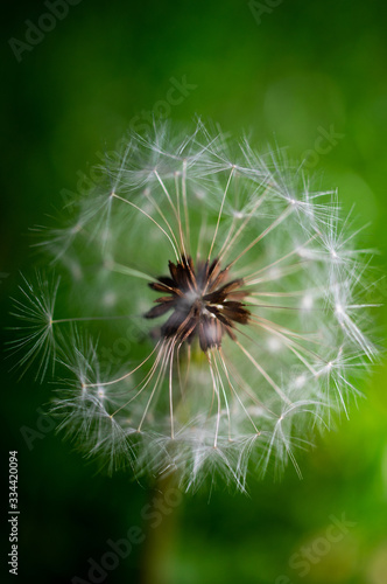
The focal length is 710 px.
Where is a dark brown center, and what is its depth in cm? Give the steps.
Pixel: (199, 303)
Edges: (149, 285), (248, 319)
Size in pixels = √((248 - 149)² + (319 - 285)²) = 105 px
True size ≈ 1.3 cm
Distance = focal length · true size / size in pixels = 710 · 1.3 / 105 = 8.8 cm
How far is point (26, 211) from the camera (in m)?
0.118
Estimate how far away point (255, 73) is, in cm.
12.2
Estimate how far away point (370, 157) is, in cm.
11.9
